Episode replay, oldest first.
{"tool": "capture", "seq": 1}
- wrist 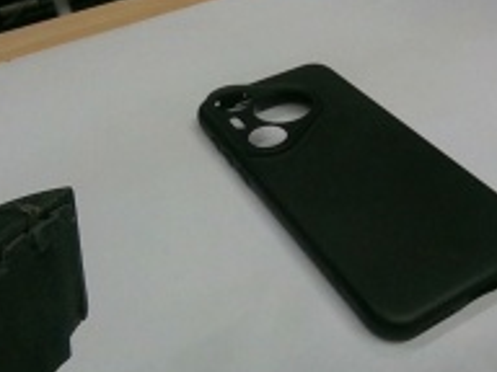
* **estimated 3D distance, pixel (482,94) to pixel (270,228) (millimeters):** 142
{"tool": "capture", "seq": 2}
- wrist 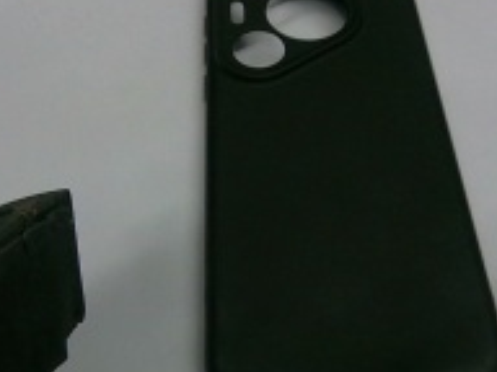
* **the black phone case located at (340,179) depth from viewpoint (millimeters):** 168
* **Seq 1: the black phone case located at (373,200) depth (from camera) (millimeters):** 222
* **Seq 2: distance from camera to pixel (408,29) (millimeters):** 199
